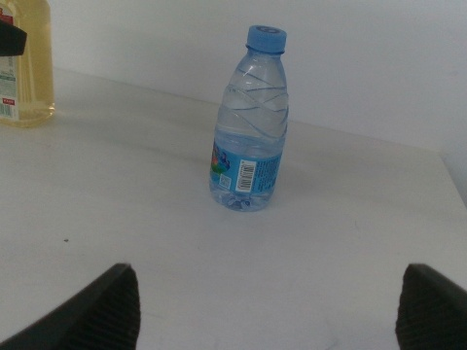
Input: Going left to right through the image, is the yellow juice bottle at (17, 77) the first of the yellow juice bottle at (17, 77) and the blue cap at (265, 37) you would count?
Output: yes
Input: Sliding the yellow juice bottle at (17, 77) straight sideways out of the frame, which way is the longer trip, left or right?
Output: right
